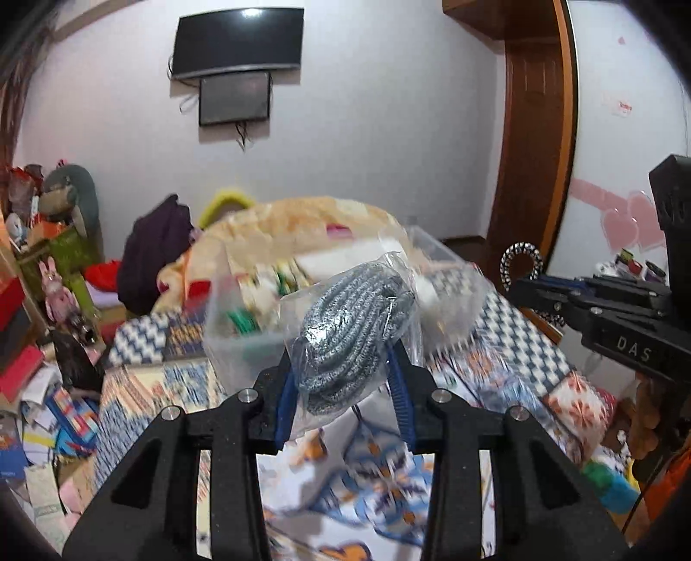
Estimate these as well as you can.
**Please report how much more distance separates the camera from the surface at (525, 104) than from the surface at (297, 211). Tell me briefly.**
0.60 meters more distance.

**What is the true 3D distance from the surface at (525, 104) to the surface at (145, 443)? Answer in a sentence.**
That's roughly 2.53 meters.

**Relative to the camera, is the surface at (527, 102) farther off than the surface at (145, 443)? Write 1 for yes and 0 for no.**
1

